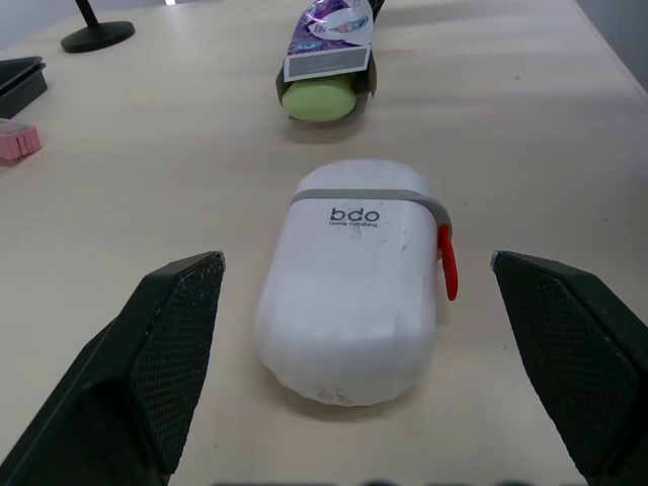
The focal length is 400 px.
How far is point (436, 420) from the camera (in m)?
0.127
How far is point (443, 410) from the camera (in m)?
0.128
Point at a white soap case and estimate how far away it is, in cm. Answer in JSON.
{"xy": [347, 308], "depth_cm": 12.6}
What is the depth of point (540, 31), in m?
0.357
